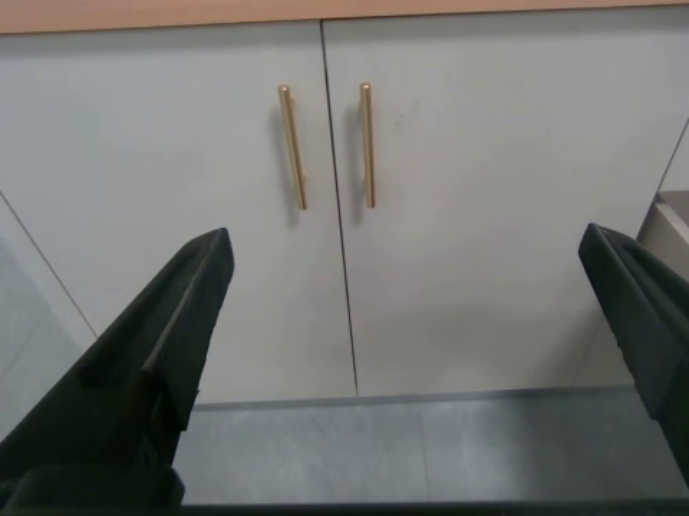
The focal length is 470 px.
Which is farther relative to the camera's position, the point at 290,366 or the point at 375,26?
the point at 290,366

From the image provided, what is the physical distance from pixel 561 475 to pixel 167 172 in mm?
821

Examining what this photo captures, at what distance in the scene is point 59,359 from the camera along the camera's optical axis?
67.1 centimetres

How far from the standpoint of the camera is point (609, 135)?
1.641 feet

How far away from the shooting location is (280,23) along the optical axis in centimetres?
42.2

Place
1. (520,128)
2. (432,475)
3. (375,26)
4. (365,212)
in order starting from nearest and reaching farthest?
1. (375,26)
2. (520,128)
3. (365,212)
4. (432,475)

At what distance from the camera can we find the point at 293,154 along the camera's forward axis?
1.559 feet

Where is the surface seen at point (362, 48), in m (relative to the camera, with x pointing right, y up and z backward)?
(0.017, 0.196, -0.437)

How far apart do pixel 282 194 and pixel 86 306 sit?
1.081 feet

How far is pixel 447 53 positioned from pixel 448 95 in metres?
0.04

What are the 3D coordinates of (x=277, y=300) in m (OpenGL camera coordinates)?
(-0.093, -0.060, -0.665)

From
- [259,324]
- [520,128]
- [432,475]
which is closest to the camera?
[520,128]

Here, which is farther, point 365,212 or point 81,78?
point 365,212

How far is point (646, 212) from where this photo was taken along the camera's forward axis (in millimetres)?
573

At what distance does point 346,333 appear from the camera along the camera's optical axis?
2.364 ft

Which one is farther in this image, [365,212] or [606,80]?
[365,212]

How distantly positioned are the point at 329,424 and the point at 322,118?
0.65 m

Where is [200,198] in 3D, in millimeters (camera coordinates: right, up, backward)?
(-164, 68, -547)

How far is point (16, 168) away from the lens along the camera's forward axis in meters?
0.51

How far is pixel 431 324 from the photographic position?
71.3cm

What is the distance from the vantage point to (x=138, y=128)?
0.49 m

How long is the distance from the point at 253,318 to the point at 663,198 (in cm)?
58.4

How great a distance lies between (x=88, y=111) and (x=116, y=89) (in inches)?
1.58
